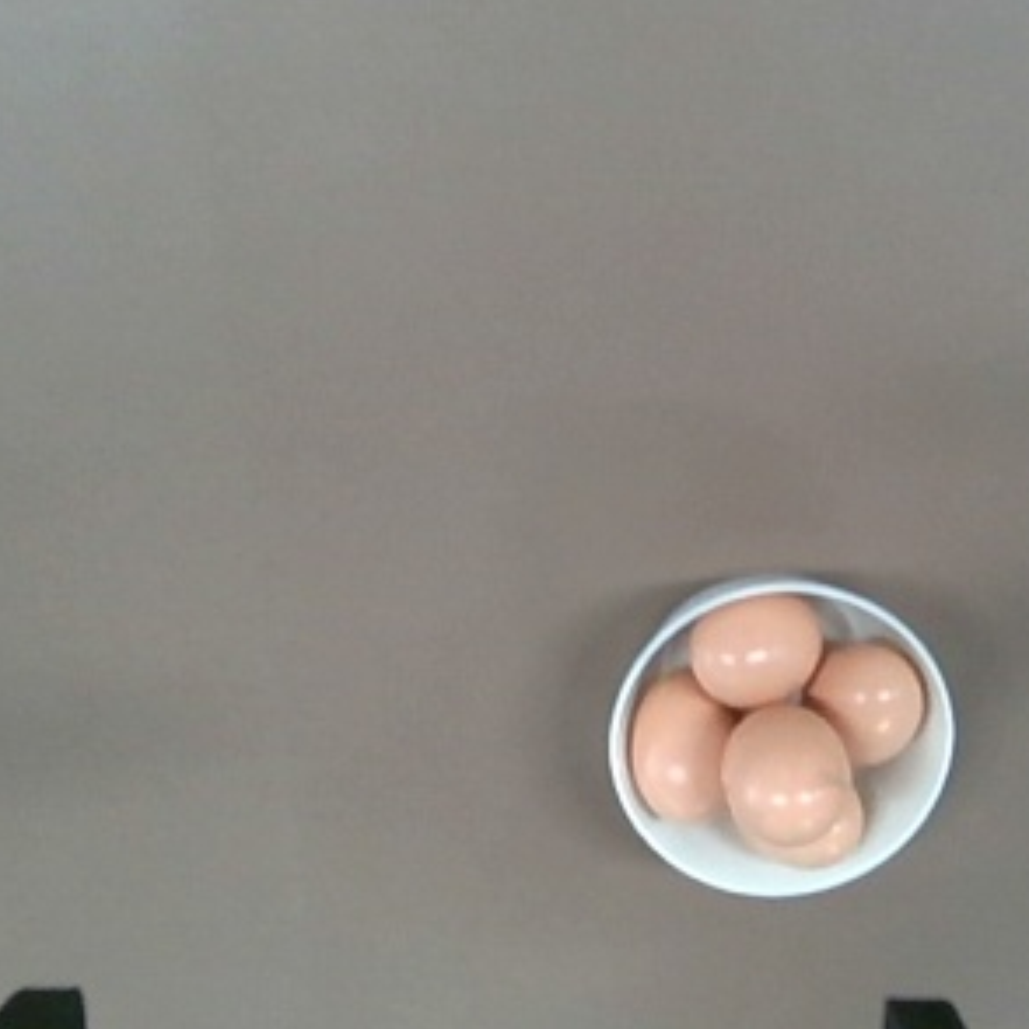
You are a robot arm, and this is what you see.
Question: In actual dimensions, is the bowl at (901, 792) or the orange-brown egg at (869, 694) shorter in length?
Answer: orange-brown egg

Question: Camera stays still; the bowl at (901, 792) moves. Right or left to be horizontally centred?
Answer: left

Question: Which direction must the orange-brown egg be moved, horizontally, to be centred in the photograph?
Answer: left

